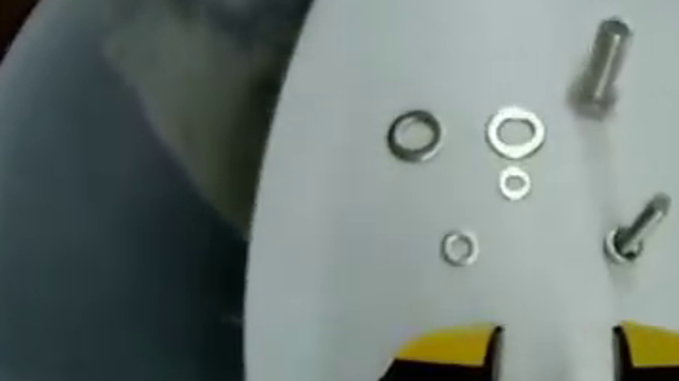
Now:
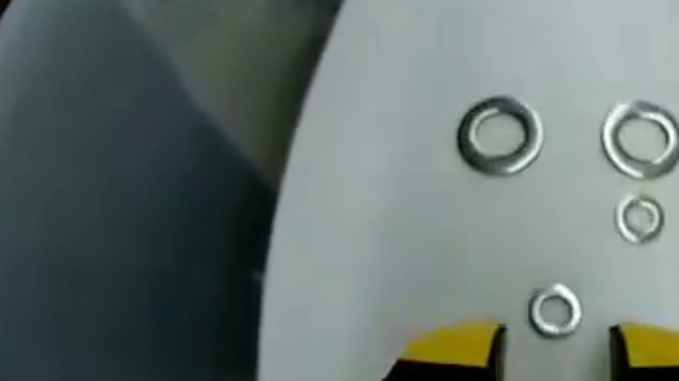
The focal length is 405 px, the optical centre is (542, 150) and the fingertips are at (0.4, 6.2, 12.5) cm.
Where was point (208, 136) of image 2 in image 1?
[171, 165]
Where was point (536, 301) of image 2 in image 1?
[447, 241]
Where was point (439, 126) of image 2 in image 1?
[373, 131]
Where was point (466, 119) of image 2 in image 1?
[393, 125]
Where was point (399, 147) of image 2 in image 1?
[346, 147]
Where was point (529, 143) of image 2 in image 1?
[436, 140]
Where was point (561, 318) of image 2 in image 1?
[463, 253]
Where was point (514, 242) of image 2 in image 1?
[428, 205]
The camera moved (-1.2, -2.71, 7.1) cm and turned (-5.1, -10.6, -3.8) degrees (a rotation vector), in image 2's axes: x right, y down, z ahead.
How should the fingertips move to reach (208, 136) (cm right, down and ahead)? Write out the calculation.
In image 1: (171, 165)
Lens distortion: too large to triangulate
Depth by eye ≈ 16.1 cm
Right of the camera ≈ -17.8 cm
Down from the camera ≈ -0.8 cm
Offset = (right, down, depth) - fingertips = (-17.8, -0.8, 16.1) - (0.4, 6.2, 12.5) = (-18.2, -7.0, 3.6) cm
Would closing now pinch that exact spot? no
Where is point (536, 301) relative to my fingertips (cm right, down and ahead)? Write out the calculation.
In image 1: (447, 241)
Lens distortion: small
With the camera's turn undone = (447, 241) rotated by (5.1, 10.6, 3.8) degrees = (520, 198)
Disparity in y = 198 - 301 = -103 px
Pixels from centre = 198 - 150 = 48 px
Depth = (focal length × move down - pixels from centre × move ahead) / disparity = (405 × (-2.71) - 48 × 7.1) / (-103) = (-1097.55 - 340.8) / (-103) = -1438.35 / (-103) = 14.0 cm
Right of the camera ≈ -0.2 cm
Down from the camera ≈ 5.5 cm
Offset = (right, down, depth) - fingertips = (-0.2, 5.5, 14.0) - (0.4, 6.2, 12.5) = (-0.6, -0.7, 1.5) cm
Would closing now pinch that exact spot? maybe
